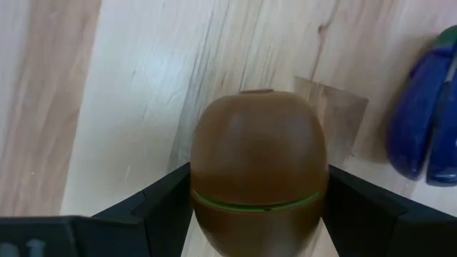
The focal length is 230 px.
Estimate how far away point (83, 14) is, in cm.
9.8
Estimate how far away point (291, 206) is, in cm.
7.2
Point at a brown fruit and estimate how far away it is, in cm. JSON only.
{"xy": [258, 168], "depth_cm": 7.1}
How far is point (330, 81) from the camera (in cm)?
11.2
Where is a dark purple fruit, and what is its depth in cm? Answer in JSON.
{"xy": [425, 122], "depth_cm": 9.3}
